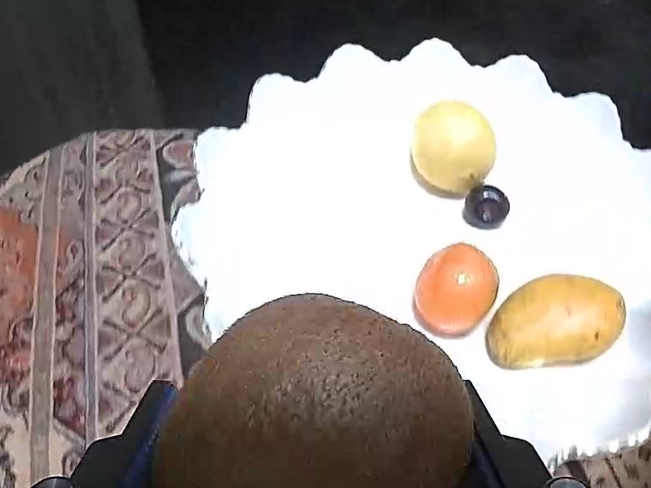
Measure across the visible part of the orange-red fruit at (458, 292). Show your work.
Actual size ≈ 4.1 cm
Edge pixels: (419, 273), (490, 309)
Apparent size = sqrt((490 - 419)^2 + (309 - 273)^2) = 80 px
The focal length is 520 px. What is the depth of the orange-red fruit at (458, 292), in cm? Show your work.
Depth = focal length * actual size / apparent size = 520 * 4.1 / 80 = 26.6 cm
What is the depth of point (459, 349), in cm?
26.5
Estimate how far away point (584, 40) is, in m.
0.36
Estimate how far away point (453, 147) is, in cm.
29.9
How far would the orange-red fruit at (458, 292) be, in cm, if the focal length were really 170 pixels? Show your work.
Depth = focal length * actual size / apparent size = 170 * 4.1 / 80 = 8.7 cm
